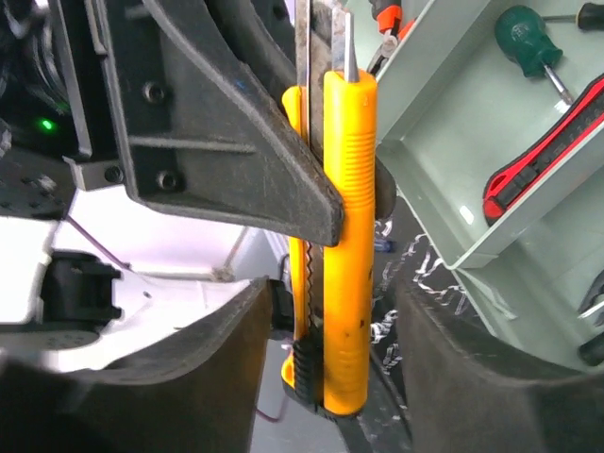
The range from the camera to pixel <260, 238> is 895 millimetres.
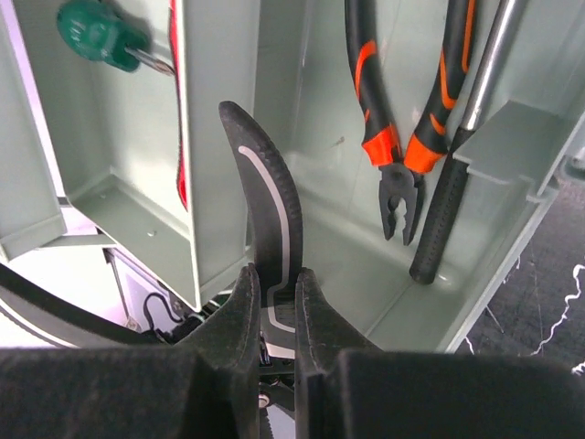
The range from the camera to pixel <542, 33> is 213 millimetres.
